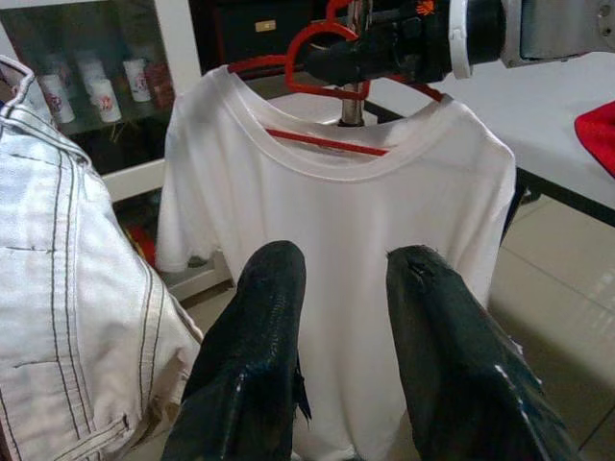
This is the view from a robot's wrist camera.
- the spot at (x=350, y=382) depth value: 54.8 cm.
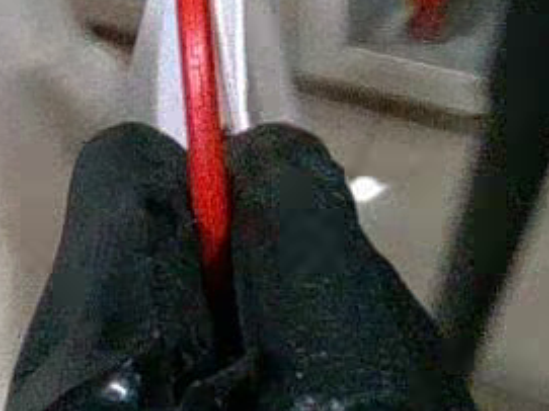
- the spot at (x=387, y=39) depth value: 98.5 cm.
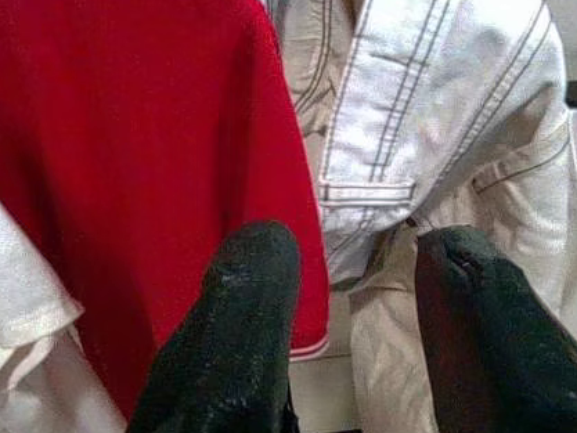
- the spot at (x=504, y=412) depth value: 6.2 cm.
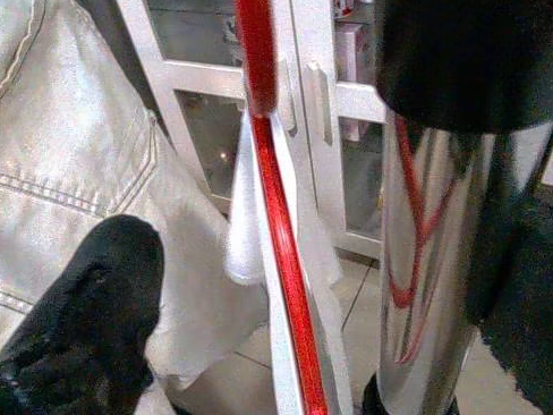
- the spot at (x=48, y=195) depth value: 32.3 cm.
